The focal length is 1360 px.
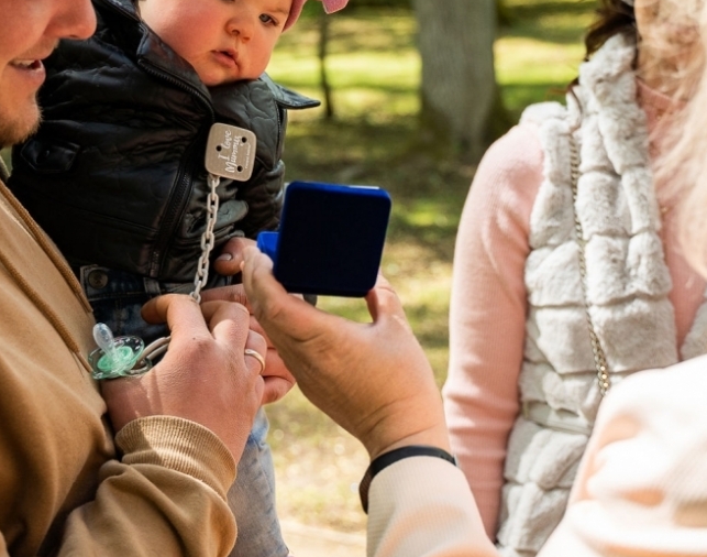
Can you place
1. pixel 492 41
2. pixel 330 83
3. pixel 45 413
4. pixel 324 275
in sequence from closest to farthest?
1. pixel 45 413
2. pixel 324 275
3. pixel 492 41
4. pixel 330 83

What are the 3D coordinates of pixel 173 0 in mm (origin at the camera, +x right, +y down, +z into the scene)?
(-339, -522, 2513)

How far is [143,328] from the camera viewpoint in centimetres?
237

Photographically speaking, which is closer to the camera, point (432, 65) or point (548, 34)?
point (432, 65)

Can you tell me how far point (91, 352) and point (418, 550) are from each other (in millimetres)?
564

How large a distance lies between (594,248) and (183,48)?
0.85 meters

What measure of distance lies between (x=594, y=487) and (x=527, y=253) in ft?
4.64

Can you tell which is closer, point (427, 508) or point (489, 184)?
point (427, 508)

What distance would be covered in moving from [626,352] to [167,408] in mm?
1089

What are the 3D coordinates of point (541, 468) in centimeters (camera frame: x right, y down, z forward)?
(35, 36, 263)

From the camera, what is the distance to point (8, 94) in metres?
1.75

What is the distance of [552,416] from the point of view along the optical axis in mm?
2658

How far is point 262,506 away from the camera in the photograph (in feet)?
7.78

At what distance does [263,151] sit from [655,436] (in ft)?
4.95

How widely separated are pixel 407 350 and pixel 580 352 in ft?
2.46

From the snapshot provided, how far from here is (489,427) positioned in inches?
107

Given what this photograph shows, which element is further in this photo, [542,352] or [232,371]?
[542,352]

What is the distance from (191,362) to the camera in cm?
178

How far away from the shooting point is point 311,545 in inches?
189

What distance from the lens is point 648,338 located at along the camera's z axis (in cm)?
253

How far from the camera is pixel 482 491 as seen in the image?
2735mm

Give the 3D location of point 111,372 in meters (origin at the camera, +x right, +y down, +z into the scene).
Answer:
(-0.33, 0.13, 1.83)

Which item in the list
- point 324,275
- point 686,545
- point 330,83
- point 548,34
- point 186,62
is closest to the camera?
point 686,545
